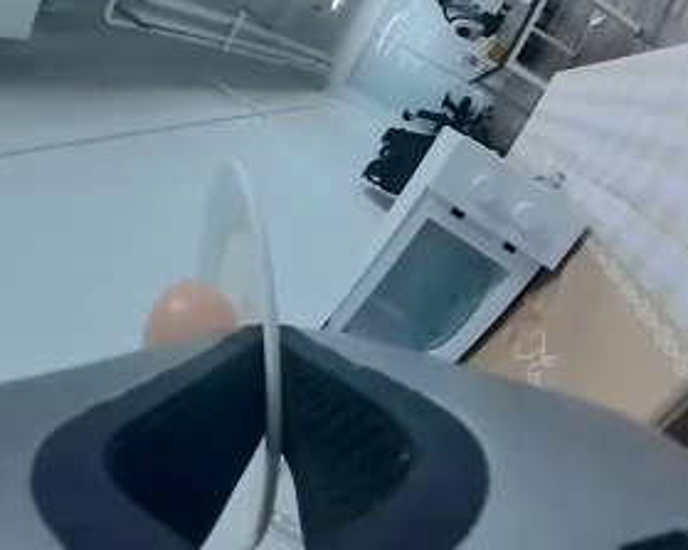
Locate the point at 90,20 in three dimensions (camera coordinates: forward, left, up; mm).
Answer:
(1790, 1774, 1691)

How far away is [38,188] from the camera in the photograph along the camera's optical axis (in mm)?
902

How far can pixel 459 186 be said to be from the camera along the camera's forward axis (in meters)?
0.55

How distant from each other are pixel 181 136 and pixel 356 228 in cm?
107.5

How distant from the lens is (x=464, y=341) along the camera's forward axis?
698 millimetres

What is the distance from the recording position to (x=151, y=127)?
63.47 inches

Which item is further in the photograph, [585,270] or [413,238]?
[413,238]

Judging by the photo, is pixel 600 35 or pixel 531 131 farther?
pixel 600 35

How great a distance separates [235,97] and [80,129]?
1.81 m

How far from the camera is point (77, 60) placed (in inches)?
67.54

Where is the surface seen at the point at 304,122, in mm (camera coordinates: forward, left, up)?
(3317, 349, 1433)

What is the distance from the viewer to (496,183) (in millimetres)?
529

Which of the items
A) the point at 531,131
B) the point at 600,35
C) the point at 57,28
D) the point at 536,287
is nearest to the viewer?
the point at 536,287

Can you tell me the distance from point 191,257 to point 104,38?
215.8 centimetres

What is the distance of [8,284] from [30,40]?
185.9 centimetres

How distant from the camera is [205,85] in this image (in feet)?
8.71

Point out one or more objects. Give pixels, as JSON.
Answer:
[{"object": "plate", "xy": [257, 316]}, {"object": "food", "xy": [183, 316]}]

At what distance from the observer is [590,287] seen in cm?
49.4
